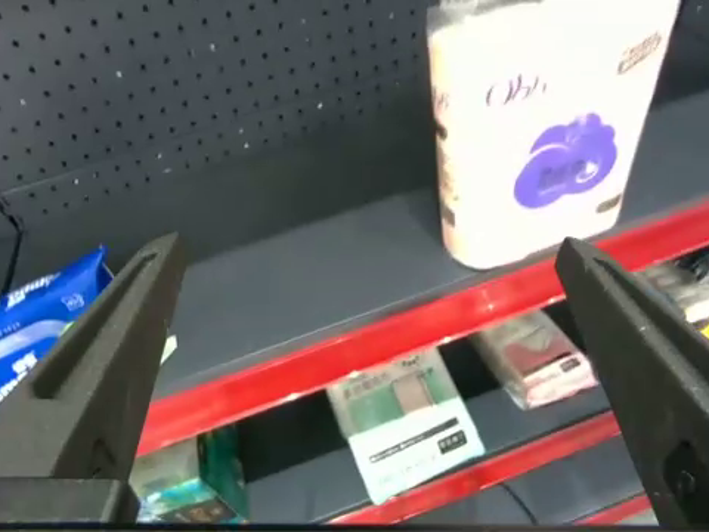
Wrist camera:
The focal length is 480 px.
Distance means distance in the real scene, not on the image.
<question>Distance from point <192, 185> to point <130, 244>?</question>
<answer>103 mm</answer>
<question>Which object, point <492, 42> or point <370, 104>, has more distance to the camera?</question>
<answer>point <370, 104></answer>
<question>Find the distance between point <192, 185> and the camera.</question>
<answer>570 mm</answer>
<question>Is point <130, 244> located more distant from the camera compared to point <427, 272>? Answer yes or no.</question>
<answer>yes</answer>
<question>I'm wondering how far point <370, 104> is from point <358, 380>.</question>
<answer>377 mm</answer>
